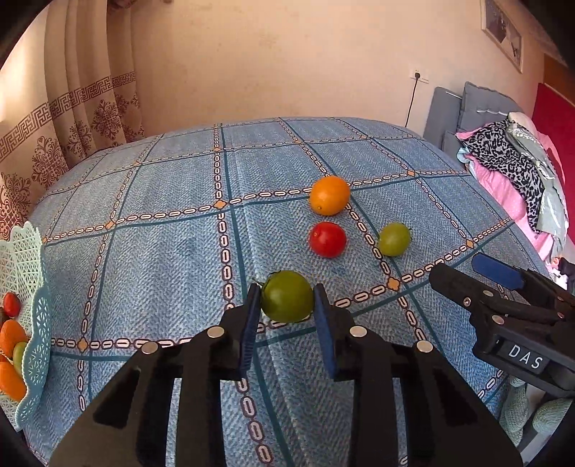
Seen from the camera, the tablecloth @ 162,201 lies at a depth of 209 millimetres.
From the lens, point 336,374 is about 64 millimetres away.
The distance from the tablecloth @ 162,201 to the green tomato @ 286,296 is 179 millimetres.
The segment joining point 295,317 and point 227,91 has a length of 1027 millimetres.
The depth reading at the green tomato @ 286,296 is 110 millimetres.
